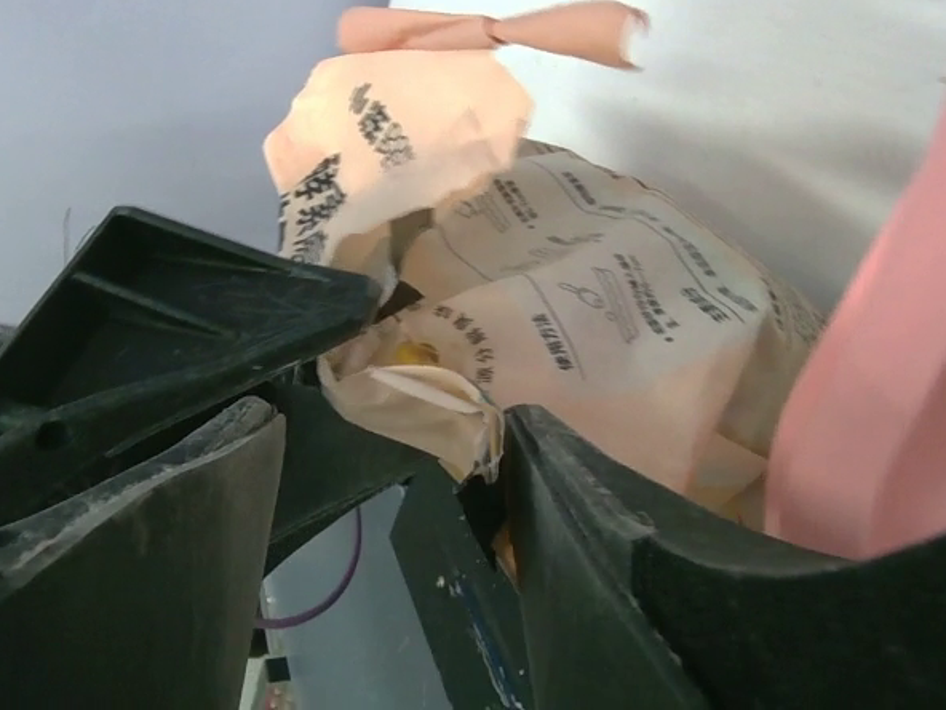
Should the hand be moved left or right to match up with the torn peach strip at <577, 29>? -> I'd say right.
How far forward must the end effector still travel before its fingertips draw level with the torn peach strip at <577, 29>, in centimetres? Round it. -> The torn peach strip at <577, 29>: 8 centimetres.
